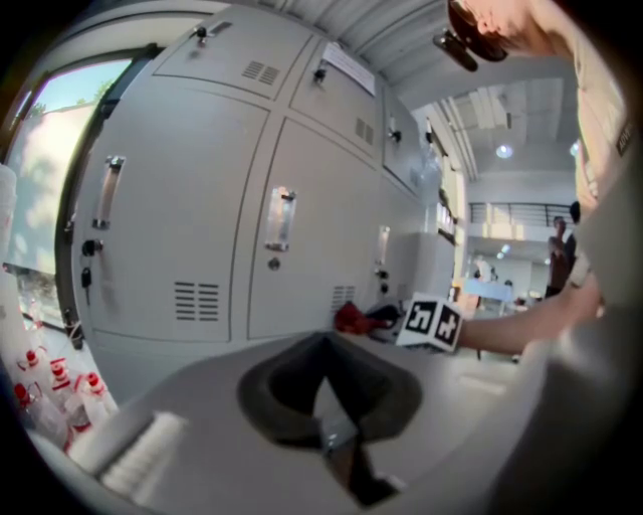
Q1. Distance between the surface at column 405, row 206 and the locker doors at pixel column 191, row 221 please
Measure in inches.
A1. Estimated: 22.5 inches.

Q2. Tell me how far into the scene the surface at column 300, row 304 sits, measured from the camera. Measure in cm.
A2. 28.9 centimetres from the camera.

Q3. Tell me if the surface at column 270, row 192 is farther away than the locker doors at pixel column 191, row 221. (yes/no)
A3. yes

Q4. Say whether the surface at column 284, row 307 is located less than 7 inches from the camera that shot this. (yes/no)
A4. no

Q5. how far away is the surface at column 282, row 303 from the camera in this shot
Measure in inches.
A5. I'd estimate 10.6 inches.

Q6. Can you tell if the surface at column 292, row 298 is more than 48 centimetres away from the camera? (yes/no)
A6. no

